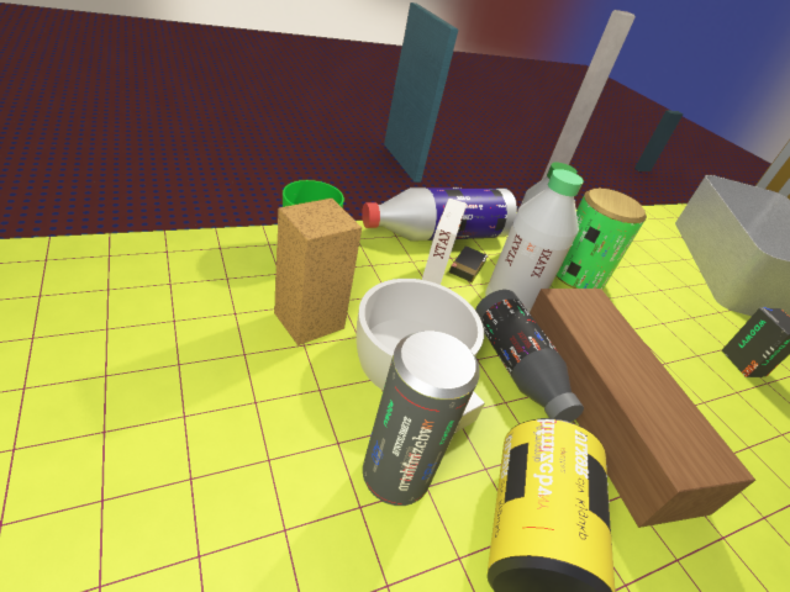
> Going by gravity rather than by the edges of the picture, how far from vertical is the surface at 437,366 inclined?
About 90°
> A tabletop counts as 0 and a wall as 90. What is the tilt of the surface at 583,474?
About 11°
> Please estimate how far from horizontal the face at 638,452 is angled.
About 90°
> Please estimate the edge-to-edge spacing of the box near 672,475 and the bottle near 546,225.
About 0.6 inches
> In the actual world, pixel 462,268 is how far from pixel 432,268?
About 3.3 inches
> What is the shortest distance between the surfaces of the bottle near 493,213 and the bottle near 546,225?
About 2.7 inches
